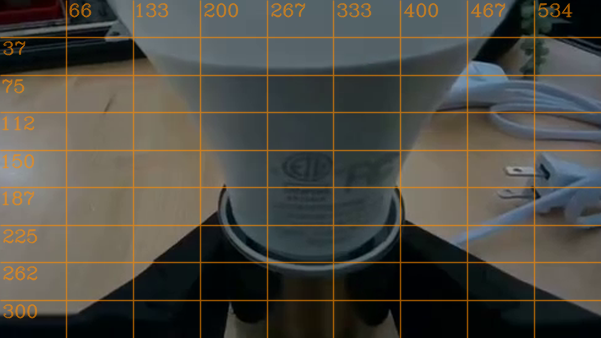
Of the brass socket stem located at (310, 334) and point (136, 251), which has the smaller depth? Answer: brass socket stem located at (310, 334)
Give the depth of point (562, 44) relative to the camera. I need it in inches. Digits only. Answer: 14.2
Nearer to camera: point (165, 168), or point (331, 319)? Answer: point (331, 319)
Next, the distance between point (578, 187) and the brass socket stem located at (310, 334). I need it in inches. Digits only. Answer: 6.1
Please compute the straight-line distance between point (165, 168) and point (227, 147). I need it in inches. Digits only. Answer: 6.9
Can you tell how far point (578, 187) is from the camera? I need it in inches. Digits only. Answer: 7.0
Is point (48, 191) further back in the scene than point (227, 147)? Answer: yes
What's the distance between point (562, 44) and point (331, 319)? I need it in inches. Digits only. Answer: 15.2
